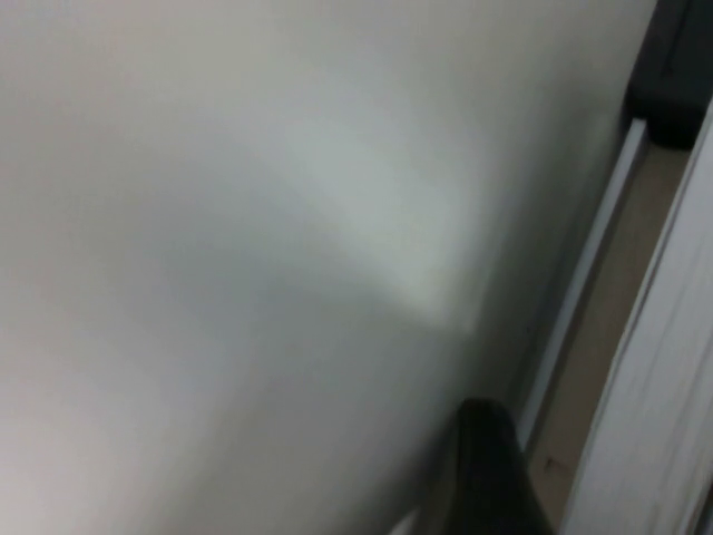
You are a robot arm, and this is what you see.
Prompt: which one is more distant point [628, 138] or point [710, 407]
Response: Point [628, 138].

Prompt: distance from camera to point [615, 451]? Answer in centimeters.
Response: 9.6cm.

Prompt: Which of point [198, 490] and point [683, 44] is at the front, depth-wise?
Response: Point [198, 490].

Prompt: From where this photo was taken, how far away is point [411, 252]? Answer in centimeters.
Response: 9.7cm.

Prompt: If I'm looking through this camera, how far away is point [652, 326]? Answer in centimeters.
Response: 9.8cm.

